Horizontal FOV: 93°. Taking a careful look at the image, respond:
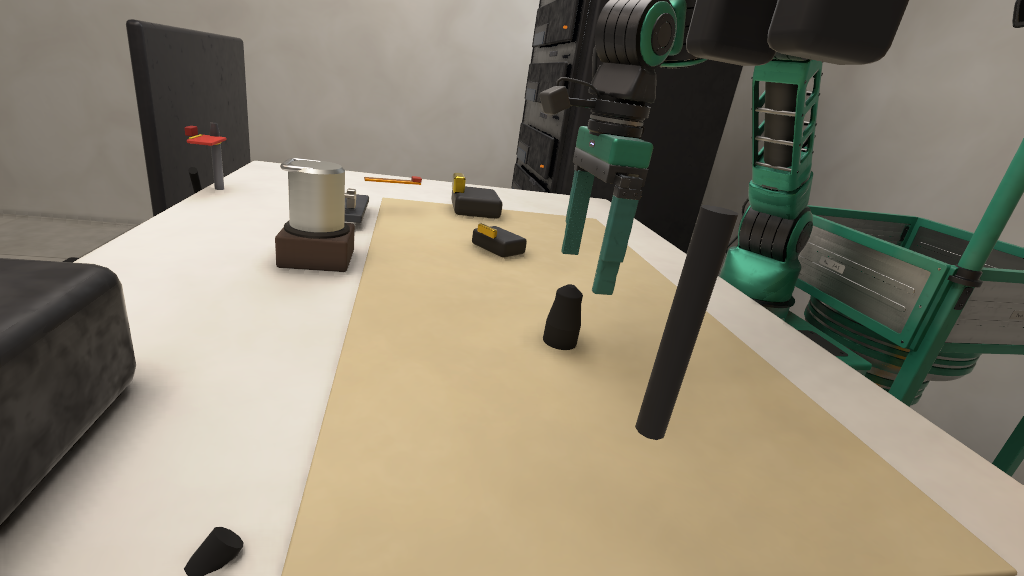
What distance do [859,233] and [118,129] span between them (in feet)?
12.186

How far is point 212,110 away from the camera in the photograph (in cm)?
201.3

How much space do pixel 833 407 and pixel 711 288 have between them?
1.831ft

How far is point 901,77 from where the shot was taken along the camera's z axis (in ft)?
7.322

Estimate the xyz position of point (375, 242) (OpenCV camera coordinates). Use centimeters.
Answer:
(-26.5, -8.8, 94.3)

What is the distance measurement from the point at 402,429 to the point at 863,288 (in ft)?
3.279

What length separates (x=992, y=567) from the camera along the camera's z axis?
417 millimetres

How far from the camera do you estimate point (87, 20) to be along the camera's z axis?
267.4 cm

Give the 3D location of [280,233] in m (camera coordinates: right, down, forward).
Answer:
(-0.371, -0.087, 0.778)

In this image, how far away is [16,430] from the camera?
0.327 metres

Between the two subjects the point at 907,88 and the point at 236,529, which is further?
the point at 907,88

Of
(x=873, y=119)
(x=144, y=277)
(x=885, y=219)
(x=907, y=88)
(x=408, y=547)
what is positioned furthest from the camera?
(x=873, y=119)

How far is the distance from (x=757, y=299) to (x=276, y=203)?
1.106m

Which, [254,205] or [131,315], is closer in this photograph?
[131,315]

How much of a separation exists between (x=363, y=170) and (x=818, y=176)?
2740mm

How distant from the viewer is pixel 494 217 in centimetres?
122.6

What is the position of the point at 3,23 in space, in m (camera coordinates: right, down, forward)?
(-2.742, -1.426, 2.617)

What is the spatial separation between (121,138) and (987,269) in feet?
12.825

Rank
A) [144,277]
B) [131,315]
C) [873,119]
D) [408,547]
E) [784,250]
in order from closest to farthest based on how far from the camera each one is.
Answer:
[408,547], [131,315], [144,277], [784,250], [873,119]

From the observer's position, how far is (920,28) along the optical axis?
216.1 centimetres

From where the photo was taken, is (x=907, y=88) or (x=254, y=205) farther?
(x=907, y=88)

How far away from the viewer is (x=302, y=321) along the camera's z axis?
0.643m

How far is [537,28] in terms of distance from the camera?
216.9 cm
